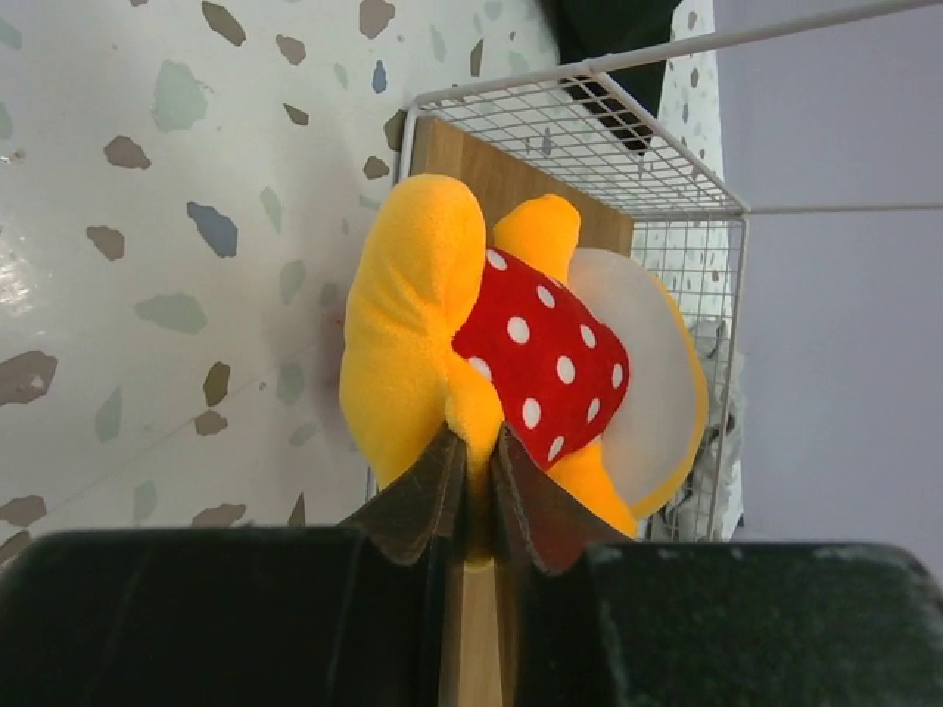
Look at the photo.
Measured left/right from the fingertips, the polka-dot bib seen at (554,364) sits 2.1 centimeters right.
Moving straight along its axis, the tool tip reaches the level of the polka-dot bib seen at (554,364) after 2.2 centimeters.
